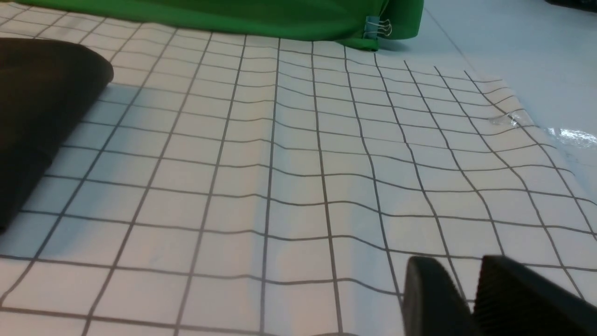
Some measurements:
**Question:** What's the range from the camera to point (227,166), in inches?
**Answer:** 14.3

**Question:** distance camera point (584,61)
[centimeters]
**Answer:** 77.0

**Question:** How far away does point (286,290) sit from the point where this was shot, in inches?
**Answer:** 10.7

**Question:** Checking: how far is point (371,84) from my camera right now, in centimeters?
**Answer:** 54.7

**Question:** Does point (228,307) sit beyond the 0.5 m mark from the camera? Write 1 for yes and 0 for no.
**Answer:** 0

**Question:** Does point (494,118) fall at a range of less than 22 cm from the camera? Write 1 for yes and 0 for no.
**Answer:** 0

